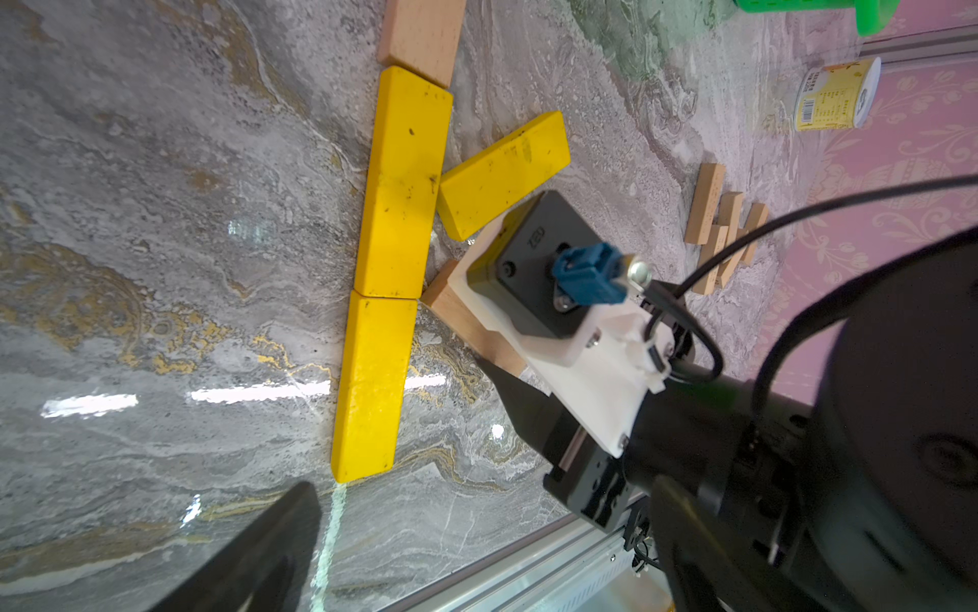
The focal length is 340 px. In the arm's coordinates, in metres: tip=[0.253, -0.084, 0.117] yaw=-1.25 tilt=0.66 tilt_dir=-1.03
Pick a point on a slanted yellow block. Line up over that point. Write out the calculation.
Slanted yellow block: pixel (382, 317)
Spot straight below the gripper: (368, 360)
Error right in the picture ≈ 0.009 m
Error up in the picture ≈ 0.019 m
Picture right, in the arm's axes = (cos(yaw), sin(yaw)) = (cos(-1.25), sin(-1.25)) = (0.315, -0.949)
Picture up, in the arm's axes = (-sin(yaw), cos(yaw)) = (0.949, 0.315)
Move = error right × picture right + error up × picture up = 0.009 × (0.315, -0.949) + 0.019 × (0.949, 0.315) = (0.021, -0.003) m
New position = tip + move = (0.253, -0.084) + (0.021, -0.003) = (0.274, -0.087) m
Distance to move = √(0.021² + (-0.003)²) = 0.021 m
Lined up to begin with (within 0.02 m)? 0.021 ≥ 0.02, so no
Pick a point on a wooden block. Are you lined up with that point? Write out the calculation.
Wooden block: pixel (423, 24)
Spot straight below the gripper: (368, 360)
Error right in the picture ≈ 0.037 m
Error up in the picture ≈ 0.133 m
Picture right, in the arm's axes = (cos(yaw), sin(yaw)) = (cos(-1.25), sin(-1.25)) = (0.315, -0.949)
Picture up, in the arm's axes = (-sin(yaw), cos(yaw)) = (0.949, 0.315)
Move = error right × picture right + error up × picture up = 0.037 × (0.315, -0.949) + 0.133 × (0.949, 0.315) = (0.138, 0.007) m
New position = tip + move = (0.253, -0.084) + (0.138, 0.007) = (0.391, -0.077) m
Distance to move = √(0.138² + 0.007²) = 0.138 m
Lined up (within 0.02 m)? 0.138 ≥ 0.02, so no
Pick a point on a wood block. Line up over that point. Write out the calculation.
Wood block: pixel (711, 171)
Spot straight below the gripper: (368, 360)
Error right in the picture ≈ 0.352 m
Error up in the picture ≈ 0.080 m
Picture right, in the arm's axes = (cos(yaw), sin(yaw)) = (cos(-1.25), sin(-1.25)) = (0.315, -0.949)
Picture up, in the arm's axes = (-sin(yaw), cos(yaw)) = (0.949, 0.315)
Move = error right × picture right + error up × picture up = 0.352 × (0.315, -0.949) + 0.080 × (0.949, 0.315) = (0.187, -0.309) m
New position = tip + move = (0.253, -0.084) + (0.187, -0.309) = (0.440, -0.393) m
Distance to move = √(0.187² + (-0.309)²) = 0.361 m
Lined up to begin with (within 0.02 m)? 0.361 ≥ 0.02, so no
